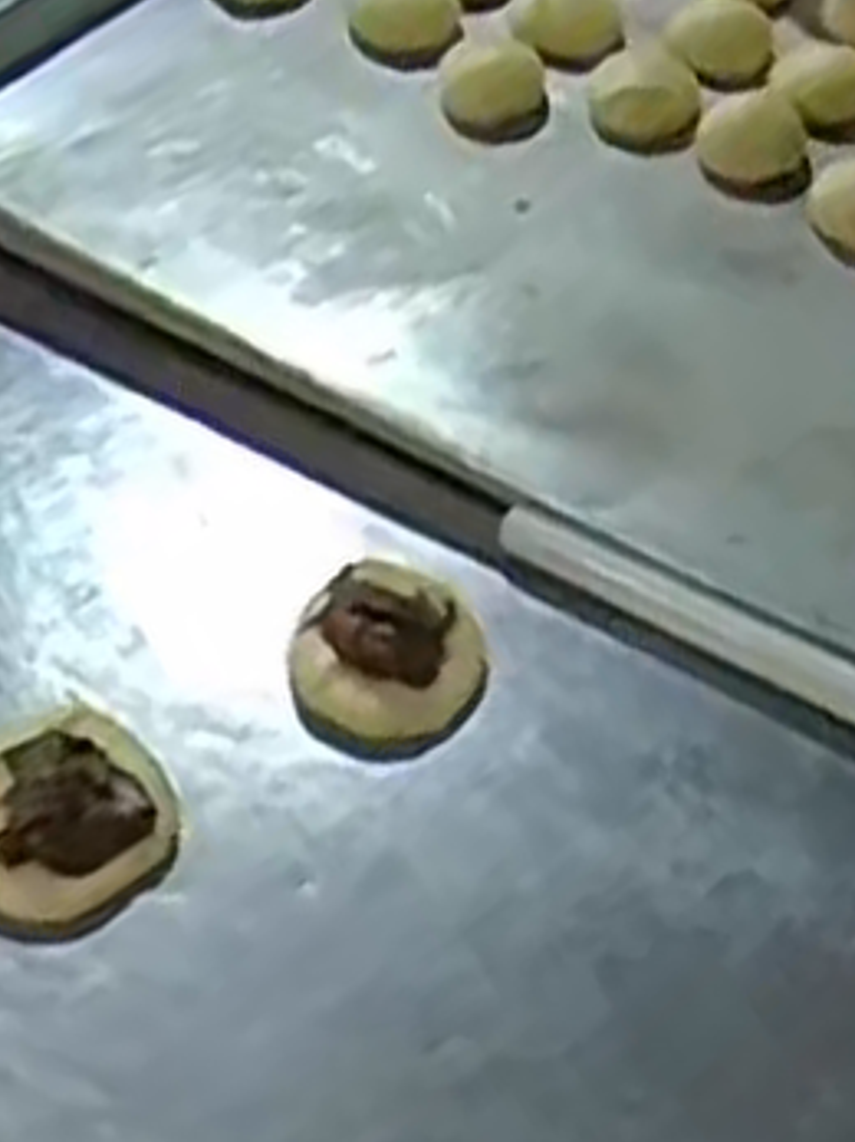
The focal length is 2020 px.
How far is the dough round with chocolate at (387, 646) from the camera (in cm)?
72.3
